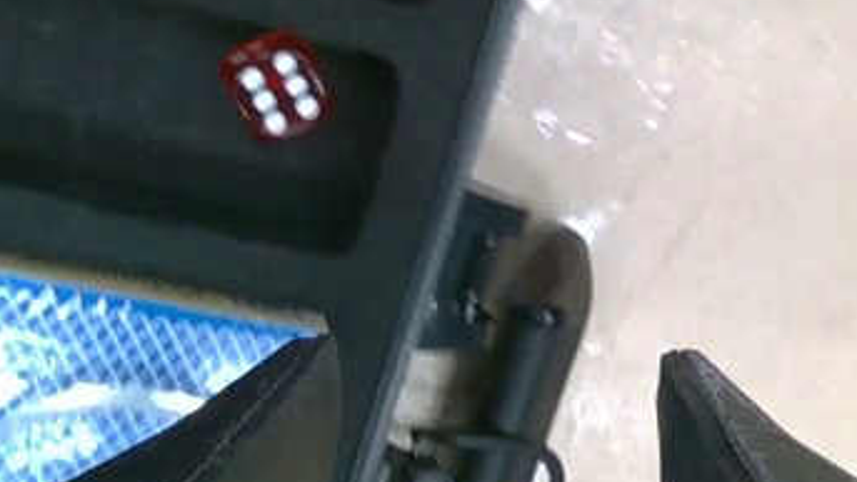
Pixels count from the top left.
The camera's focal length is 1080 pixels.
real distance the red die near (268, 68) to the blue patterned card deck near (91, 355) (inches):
2.5
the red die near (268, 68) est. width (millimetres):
17
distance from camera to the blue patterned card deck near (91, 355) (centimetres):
19.7
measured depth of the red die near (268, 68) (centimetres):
20.9
